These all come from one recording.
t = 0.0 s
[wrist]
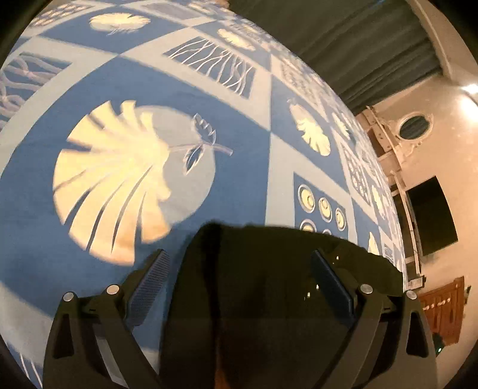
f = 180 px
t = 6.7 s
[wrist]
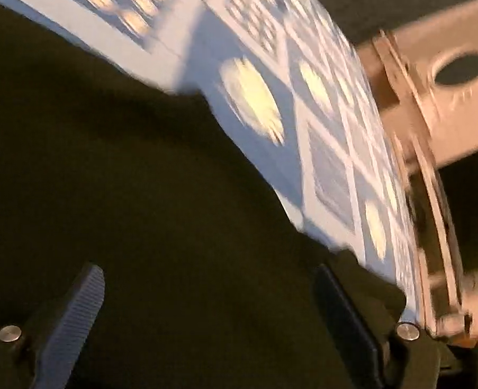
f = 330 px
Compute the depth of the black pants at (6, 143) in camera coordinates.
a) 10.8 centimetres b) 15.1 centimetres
b
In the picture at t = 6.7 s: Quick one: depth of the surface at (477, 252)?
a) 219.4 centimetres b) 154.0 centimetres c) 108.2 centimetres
b
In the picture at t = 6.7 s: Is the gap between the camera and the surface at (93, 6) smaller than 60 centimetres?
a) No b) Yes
b
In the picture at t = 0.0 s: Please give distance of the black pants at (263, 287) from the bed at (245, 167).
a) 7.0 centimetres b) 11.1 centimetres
b
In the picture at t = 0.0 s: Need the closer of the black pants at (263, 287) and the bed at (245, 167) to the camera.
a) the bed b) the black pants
b
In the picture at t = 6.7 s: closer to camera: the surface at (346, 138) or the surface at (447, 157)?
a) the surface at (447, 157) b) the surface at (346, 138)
b
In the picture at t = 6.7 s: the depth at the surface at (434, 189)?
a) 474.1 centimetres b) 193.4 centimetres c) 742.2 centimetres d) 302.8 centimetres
b
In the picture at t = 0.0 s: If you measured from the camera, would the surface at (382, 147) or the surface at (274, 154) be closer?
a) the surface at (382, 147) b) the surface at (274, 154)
b
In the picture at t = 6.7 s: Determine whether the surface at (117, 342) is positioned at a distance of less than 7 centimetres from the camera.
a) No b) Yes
a
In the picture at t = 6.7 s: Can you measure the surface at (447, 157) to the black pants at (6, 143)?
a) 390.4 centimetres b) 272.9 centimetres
b
